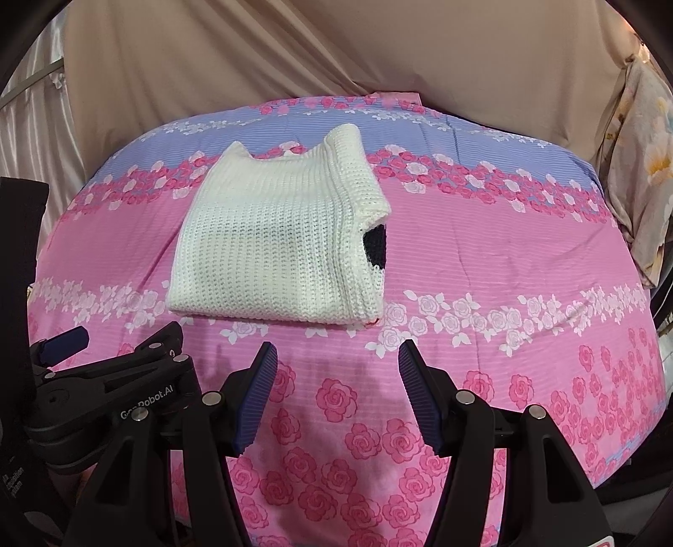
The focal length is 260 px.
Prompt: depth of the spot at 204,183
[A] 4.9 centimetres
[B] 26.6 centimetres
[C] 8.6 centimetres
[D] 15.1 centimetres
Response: B

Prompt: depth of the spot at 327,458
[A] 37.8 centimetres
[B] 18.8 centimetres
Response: B

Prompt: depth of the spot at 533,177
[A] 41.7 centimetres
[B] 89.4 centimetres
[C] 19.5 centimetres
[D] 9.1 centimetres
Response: A

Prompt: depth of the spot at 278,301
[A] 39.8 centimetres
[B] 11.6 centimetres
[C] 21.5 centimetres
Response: C

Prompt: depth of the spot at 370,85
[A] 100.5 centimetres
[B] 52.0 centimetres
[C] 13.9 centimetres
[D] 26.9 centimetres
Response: B

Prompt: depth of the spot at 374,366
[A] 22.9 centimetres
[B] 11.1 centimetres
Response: A

